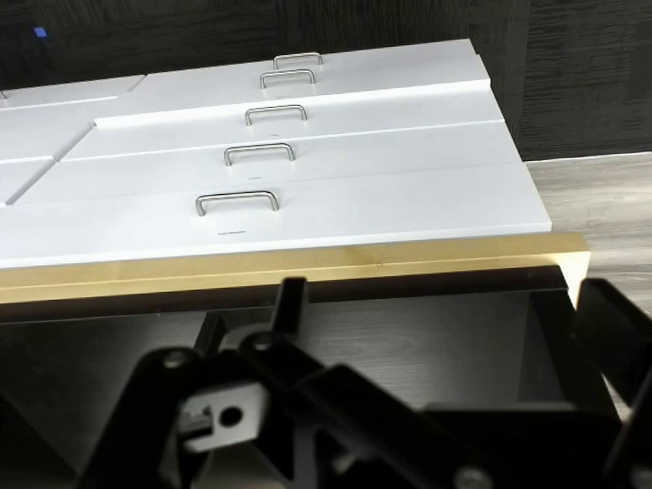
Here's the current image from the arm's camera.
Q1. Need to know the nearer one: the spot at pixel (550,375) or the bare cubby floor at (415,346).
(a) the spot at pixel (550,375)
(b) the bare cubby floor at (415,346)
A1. (a) the spot at pixel (550,375)

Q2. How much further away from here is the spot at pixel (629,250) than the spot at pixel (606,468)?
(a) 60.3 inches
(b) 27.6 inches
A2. (a) 60.3 inches

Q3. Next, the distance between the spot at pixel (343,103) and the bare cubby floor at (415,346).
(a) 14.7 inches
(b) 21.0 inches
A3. (b) 21.0 inches

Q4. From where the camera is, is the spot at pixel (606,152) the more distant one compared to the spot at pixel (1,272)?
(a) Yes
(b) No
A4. (a) Yes

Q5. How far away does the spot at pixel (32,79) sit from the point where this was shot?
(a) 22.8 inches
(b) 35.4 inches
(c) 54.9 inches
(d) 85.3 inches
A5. (c) 54.9 inches

